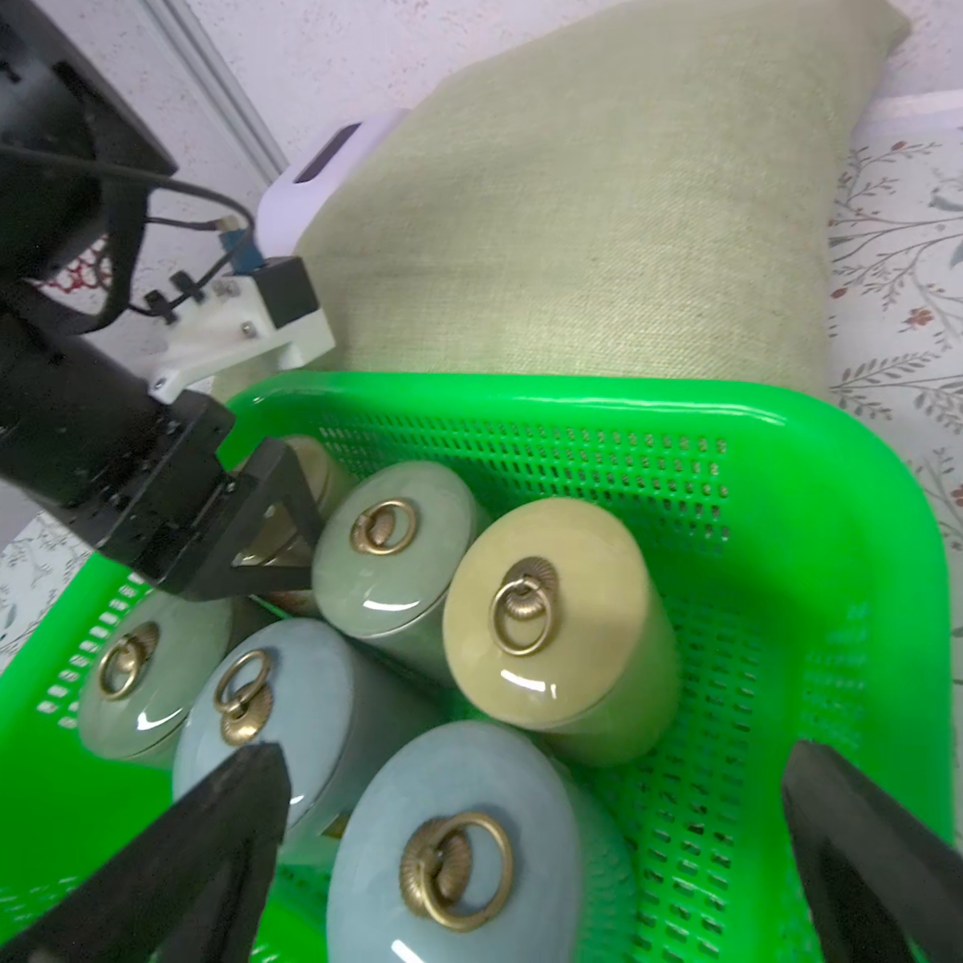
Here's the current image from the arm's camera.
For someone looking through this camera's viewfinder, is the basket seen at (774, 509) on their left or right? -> Right.
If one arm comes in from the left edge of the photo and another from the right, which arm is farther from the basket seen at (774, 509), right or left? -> Left.
